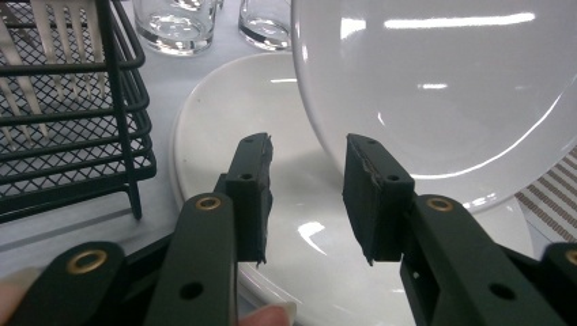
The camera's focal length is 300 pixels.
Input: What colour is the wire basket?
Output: The wire basket is black.
Input: Measure the straight-line distance from pixel 396,222 to the raised plate at 436,87. I need it in m. A rough figure will do.
Output: Approximately 0.10 m
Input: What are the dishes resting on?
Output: Table
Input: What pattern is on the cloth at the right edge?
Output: Brown and white stripes
